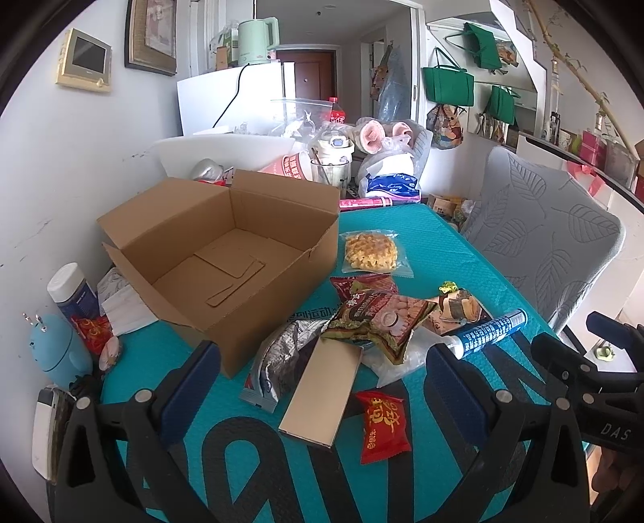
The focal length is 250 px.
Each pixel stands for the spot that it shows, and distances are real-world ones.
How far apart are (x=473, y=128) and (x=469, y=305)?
239.0 cm

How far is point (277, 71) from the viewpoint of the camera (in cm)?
77.3

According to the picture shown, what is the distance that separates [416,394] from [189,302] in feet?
1.03

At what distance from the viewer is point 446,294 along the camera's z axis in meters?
0.29

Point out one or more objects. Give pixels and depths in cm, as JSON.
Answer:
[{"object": "flat tan box", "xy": [322, 397], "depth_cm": 18.6}, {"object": "open cardboard box", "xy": [226, 257], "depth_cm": 39.6}, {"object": "red packet", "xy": [383, 426], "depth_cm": 16.6}, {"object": "brown snack bag", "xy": [377, 320], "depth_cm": 20.1}]

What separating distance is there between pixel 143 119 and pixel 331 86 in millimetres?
3561

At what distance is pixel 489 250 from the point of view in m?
0.53

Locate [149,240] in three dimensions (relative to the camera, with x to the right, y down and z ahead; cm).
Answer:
(-26.5, -4.8, 31.3)

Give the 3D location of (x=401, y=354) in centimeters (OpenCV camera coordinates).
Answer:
(6.5, 6.6, 18.3)

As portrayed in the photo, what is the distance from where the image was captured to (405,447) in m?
0.16

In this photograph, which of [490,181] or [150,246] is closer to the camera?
[150,246]

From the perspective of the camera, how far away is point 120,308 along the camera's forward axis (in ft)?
0.94

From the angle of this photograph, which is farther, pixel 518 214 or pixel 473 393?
pixel 518 214

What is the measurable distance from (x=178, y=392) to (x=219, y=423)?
17.5 centimetres

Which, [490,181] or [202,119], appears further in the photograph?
[202,119]

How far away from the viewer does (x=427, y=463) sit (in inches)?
6.17

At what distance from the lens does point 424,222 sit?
0.48 metres

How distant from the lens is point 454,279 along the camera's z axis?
1.147 feet
